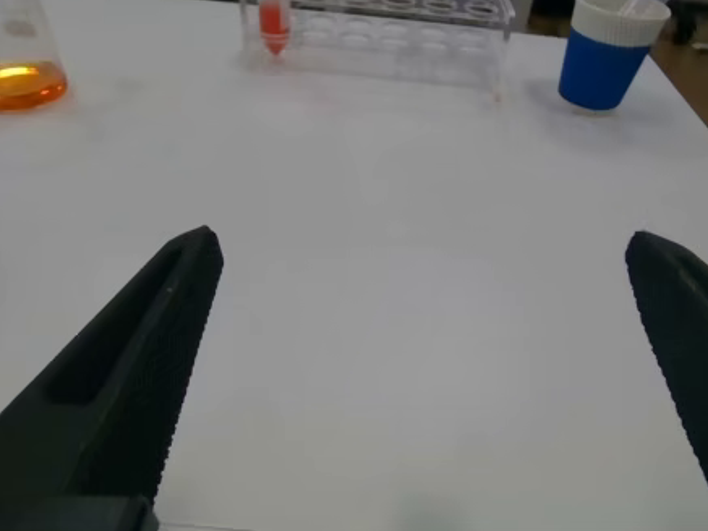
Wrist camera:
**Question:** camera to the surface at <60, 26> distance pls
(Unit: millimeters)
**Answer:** About 550 millimeters

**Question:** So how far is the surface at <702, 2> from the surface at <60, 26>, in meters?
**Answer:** About 3.799 meters

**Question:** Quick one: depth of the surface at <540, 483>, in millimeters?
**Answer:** About 227 millimeters

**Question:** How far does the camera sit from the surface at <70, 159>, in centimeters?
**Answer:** About 38.5 centimeters

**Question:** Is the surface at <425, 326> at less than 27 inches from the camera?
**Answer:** Yes

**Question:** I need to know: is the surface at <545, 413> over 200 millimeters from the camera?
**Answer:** Yes

